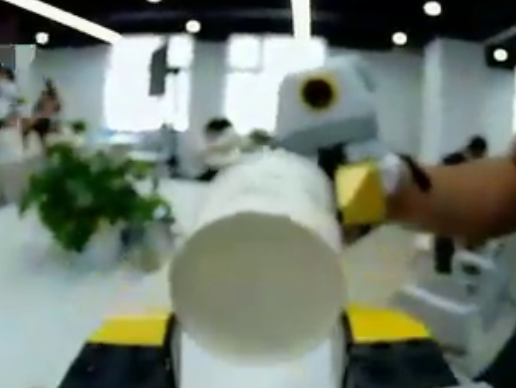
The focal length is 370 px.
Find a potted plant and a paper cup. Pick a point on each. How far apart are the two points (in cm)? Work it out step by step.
Potted plant: pixel (89, 195), depth ≈ 75.0 cm
Paper cup: pixel (255, 274), depth ≈ 10.3 cm
Difference in the image plane ≈ 34.9 cm
Depth difference = 75.0 - 10.3 = 64.7 cm
Total distance = sqrt(difference in the image plane^2 + depth difference^2) = sqrt(34.9^2 + 64.7^2) = 73.5 cm
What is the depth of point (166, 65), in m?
2.209
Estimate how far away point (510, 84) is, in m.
4.334
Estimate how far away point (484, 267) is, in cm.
128.8
